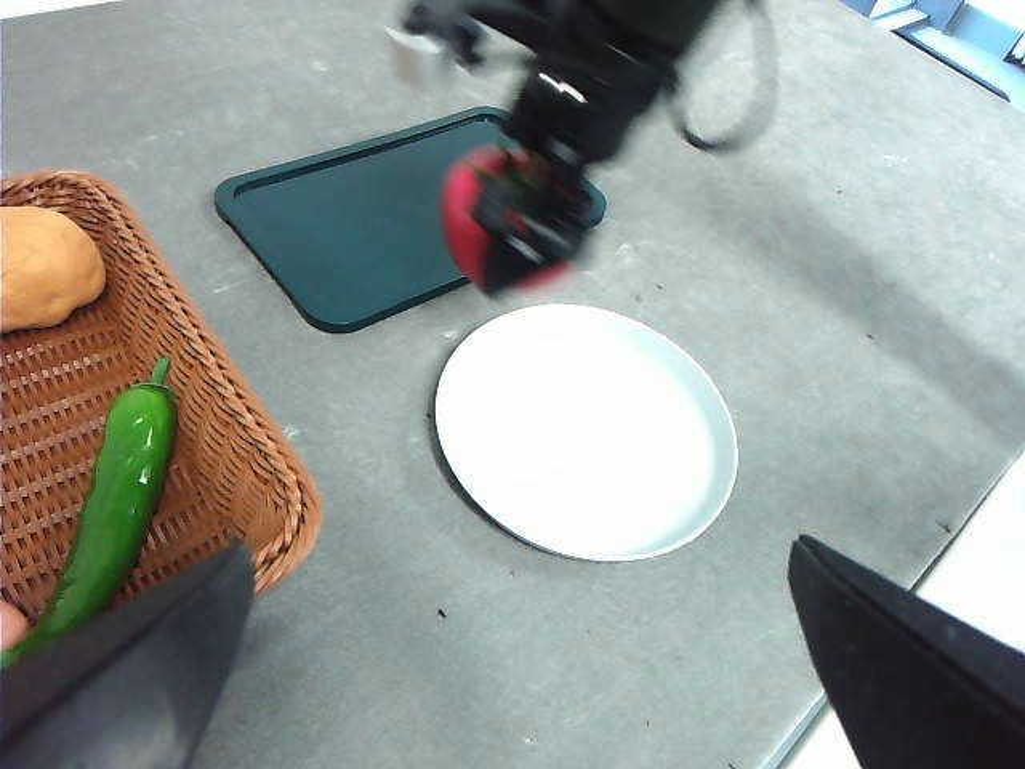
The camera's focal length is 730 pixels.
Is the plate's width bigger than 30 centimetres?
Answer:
no
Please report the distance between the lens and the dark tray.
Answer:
53 centimetres
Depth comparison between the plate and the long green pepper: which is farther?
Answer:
the plate
